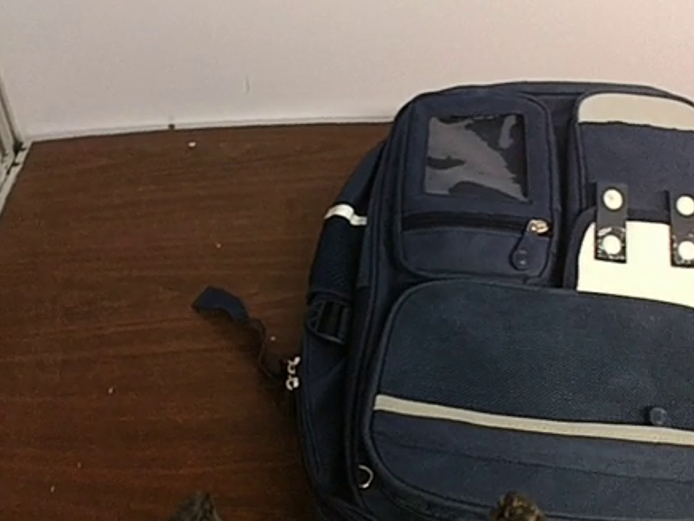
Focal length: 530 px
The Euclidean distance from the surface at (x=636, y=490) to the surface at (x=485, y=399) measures 98 millimeters.
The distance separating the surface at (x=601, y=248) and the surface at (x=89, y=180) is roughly 484 millimeters.
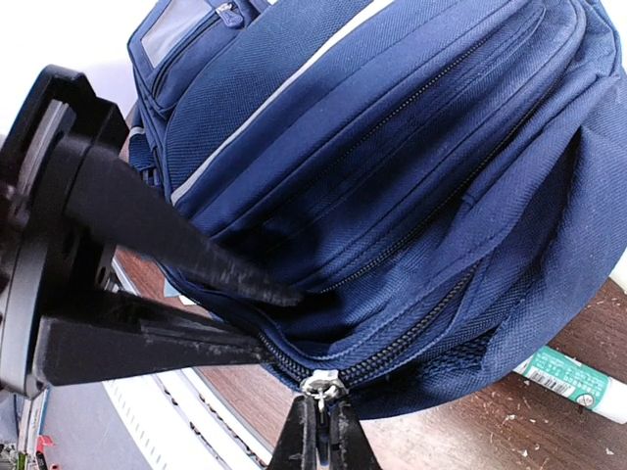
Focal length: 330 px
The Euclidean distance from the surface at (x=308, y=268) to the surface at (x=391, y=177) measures 44 millimeters.
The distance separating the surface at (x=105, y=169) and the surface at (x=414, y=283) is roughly 90 millimeters.
